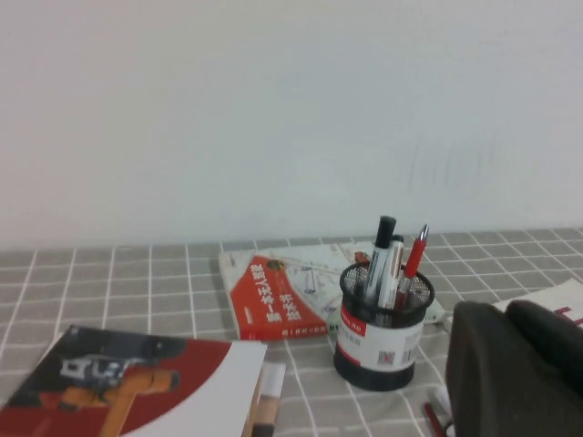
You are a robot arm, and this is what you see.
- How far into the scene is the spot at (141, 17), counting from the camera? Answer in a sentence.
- The distance between the camera and the spot at (141, 17) comes out to 63.2 cm.
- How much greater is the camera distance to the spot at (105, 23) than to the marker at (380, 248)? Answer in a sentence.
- The extra depth of the spot at (105, 23) over the marker at (380, 248) is 8.4 cm.
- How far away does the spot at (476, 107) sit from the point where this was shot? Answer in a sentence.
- The camera is separated from the spot at (476, 107) by 75.7 cm.
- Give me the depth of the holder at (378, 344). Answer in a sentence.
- The distance from the camera to the holder at (378, 344) is 52.0 cm.
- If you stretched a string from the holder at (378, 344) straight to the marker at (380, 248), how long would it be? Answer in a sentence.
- A string stretched from the holder at (378, 344) to the marker at (380, 248) would measure 9.3 cm.
